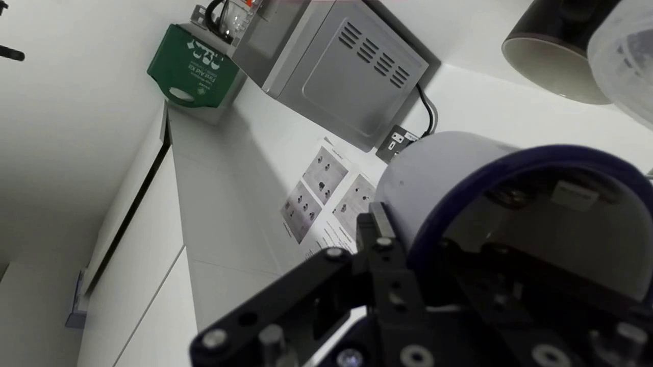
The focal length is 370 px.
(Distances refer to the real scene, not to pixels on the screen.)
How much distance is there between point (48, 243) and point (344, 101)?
139.2 centimetres

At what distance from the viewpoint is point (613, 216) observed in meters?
0.142

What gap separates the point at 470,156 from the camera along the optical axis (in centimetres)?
13.1

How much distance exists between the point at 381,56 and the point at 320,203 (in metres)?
0.353

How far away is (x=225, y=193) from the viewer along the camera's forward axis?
1.019 metres

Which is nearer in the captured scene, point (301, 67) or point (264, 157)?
point (301, 67)

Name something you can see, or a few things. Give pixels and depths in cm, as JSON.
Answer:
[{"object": "pale mug", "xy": [535, 218], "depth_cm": 17.7}]

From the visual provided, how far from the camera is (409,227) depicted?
0.135 m

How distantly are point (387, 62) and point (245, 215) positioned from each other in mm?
540

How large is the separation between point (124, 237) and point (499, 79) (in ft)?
3.580

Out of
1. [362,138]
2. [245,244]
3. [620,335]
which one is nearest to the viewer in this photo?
[620,335]

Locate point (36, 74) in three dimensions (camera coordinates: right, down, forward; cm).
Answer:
(-93.4, -35.5, 119.1)

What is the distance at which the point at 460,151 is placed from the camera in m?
0.140

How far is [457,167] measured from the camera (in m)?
0.129

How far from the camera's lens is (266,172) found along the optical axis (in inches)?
42.48

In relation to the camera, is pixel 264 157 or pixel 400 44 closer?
pixel 400 44

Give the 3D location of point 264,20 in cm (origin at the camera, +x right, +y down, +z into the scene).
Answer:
(-12.9, -34.1, 76.7)

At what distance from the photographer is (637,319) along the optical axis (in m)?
0.092
